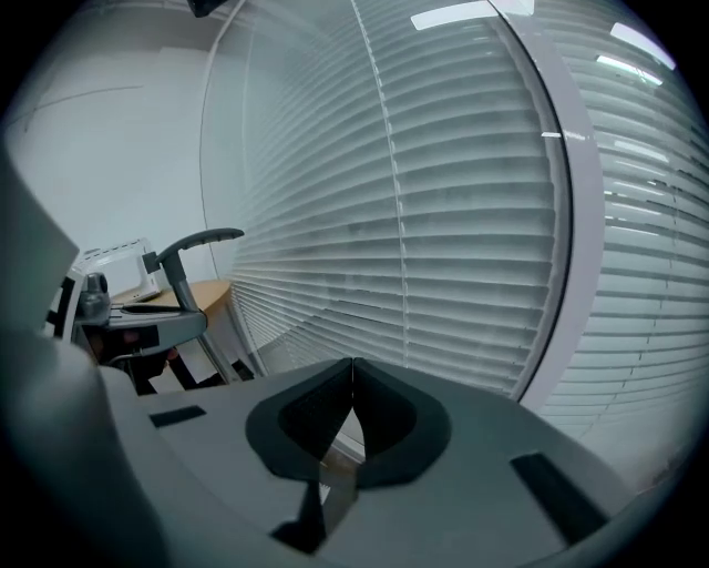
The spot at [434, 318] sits 18 centimetres from the camera.
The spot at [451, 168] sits 12 centimetres from the camera.
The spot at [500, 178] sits 10 centimetres from the camera.
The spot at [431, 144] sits 13 centimetres from the camera.
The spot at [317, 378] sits 8 centimetres from the camera.
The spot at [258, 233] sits 36 centimetres from the camera.
